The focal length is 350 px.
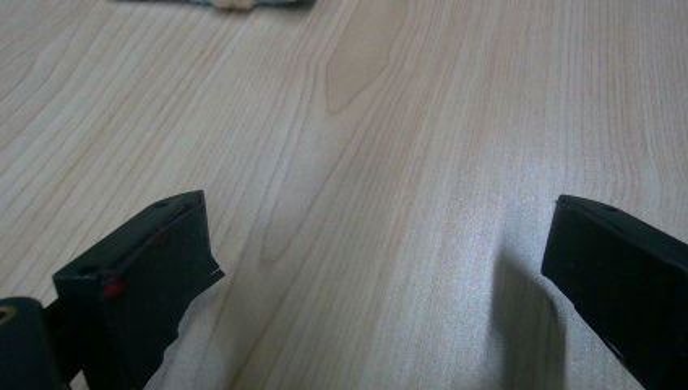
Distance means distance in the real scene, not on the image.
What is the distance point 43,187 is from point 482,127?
154mm

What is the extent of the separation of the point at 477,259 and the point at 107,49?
0.557ft

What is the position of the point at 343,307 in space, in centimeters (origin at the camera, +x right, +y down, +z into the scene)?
(0.0, 3.1, 9.8)

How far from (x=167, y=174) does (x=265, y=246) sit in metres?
0.045

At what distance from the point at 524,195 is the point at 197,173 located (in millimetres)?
109

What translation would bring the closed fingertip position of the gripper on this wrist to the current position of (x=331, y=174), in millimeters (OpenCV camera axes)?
(-14, -14, 4)

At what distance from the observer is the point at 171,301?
0.238ft

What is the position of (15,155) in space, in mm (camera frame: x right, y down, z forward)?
(-118, -14, 126)

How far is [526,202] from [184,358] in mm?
110

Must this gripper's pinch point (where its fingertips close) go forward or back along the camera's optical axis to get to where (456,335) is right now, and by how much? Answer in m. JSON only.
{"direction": "back", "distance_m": 0.019}

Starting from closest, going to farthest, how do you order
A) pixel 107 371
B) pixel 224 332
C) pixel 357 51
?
pixel 107 371 < pixel 224 332 < pixel 357 51

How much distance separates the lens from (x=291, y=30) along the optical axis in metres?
0.152

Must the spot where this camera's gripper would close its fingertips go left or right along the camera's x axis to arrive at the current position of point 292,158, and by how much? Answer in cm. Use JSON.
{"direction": "left", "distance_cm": 2.7}

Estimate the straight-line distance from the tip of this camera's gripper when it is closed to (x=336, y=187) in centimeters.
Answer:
1.6

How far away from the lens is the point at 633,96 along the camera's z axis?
0.425ft

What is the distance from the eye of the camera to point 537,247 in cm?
10.4

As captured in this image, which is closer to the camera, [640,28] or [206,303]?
[206,303]

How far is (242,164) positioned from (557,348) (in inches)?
4.25

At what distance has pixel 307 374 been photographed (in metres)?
0.091

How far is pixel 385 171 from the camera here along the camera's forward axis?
118mm

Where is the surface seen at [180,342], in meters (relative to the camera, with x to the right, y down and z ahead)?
(-0.044, 0.040, 0.095)

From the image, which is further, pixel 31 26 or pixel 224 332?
pixel 31 26

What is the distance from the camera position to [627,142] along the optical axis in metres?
0.121

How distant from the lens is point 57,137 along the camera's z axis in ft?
0.424

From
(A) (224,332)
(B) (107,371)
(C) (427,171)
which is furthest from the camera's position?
(C) (427,171)

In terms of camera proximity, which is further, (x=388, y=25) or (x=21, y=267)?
(x=388, y=25)

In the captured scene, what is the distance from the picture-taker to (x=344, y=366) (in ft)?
0.300
